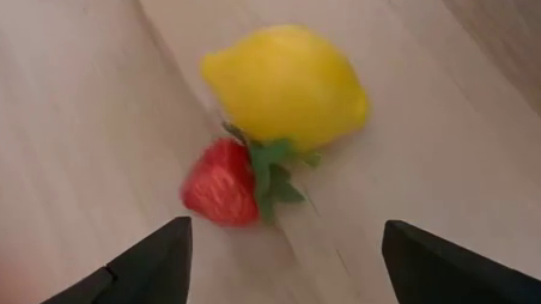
the spot at pixel (x=74, y=280) camera range (inches) = 5.8
nearer to lens (the spot at pixel (x=194, y=277) / the spot at pixel (x=68, y=77)) = spot at pixel (x=194, y=277)
camera-to-spot at pixel (x=510, y=36) distance (inches) = 6.6
depth reading for the spot at pixel (x=330, y=16) (inches) = 6.9
range to the spot at pixel (x=13, y=195) (inches) = 6.3
the spot at pixel (x=46, y=156) distance from viewpoint (inches) = 6.4
